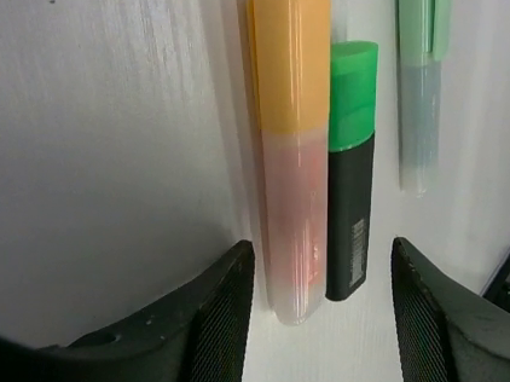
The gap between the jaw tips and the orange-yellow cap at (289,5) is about 7.2 centimetres.
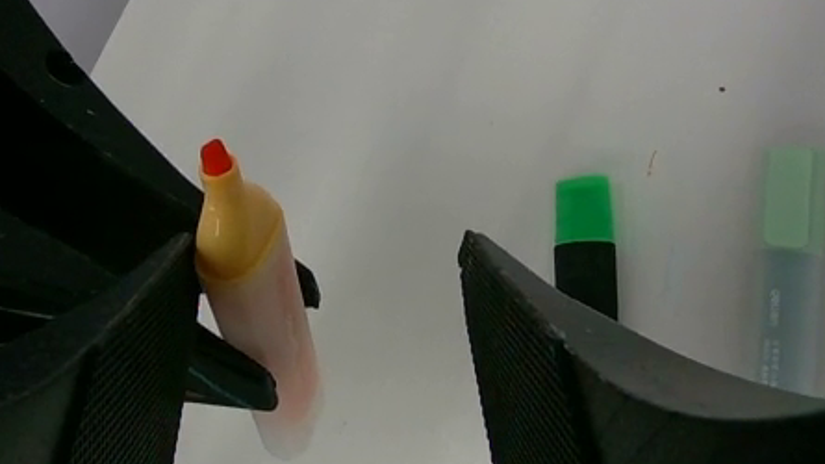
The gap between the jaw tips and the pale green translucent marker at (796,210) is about 22.0 centimetres.
